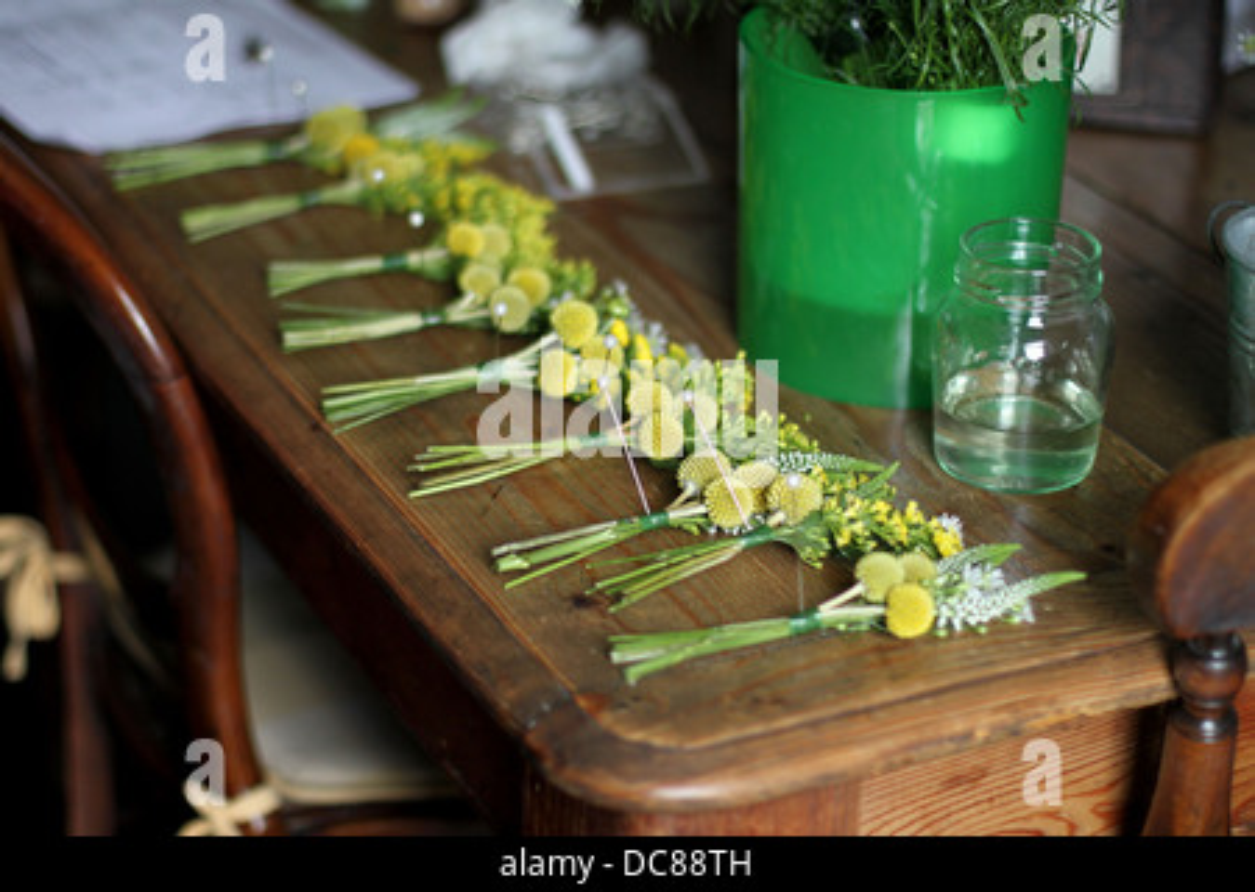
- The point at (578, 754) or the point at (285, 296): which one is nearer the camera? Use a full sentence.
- Weighing the point at (578, 754) against the point at (285, 296) for camera distance, the nearer is the point at (578, 754).
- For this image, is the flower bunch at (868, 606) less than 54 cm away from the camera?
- nope
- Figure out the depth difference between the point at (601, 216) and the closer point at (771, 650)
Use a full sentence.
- With the point at (771, 650) set to zero depth, the point at (601, 216) sits at 33.3 cm.
